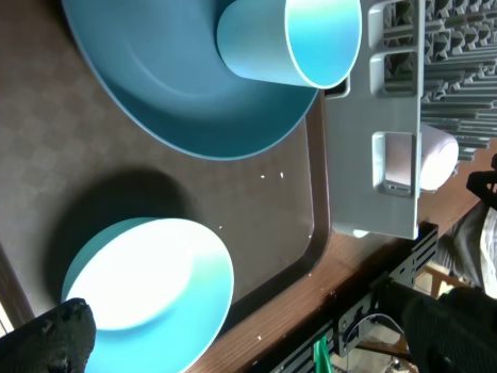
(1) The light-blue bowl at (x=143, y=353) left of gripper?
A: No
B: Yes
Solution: B: Yes
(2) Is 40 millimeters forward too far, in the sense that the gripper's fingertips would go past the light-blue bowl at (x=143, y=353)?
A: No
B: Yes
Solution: A: No
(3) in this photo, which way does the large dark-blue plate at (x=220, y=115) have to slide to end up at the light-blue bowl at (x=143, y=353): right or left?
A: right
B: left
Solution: B: left
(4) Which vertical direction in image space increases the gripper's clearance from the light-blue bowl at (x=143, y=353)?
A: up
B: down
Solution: A: up
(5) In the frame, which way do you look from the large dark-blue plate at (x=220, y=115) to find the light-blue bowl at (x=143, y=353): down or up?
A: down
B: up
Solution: A: down
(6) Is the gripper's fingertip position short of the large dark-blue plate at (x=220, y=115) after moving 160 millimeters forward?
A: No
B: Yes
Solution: B: Yes
